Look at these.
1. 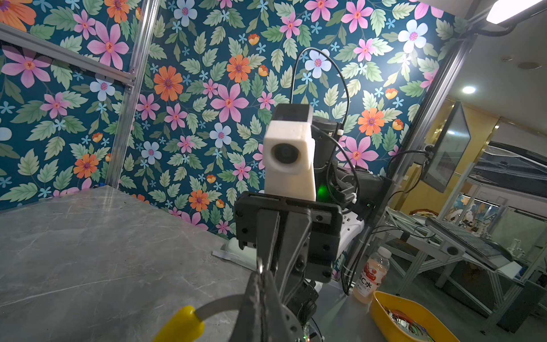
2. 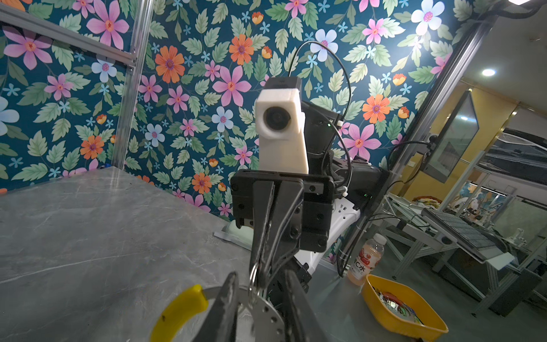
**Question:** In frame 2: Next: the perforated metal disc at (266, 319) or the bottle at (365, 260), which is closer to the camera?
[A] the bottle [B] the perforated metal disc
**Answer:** B

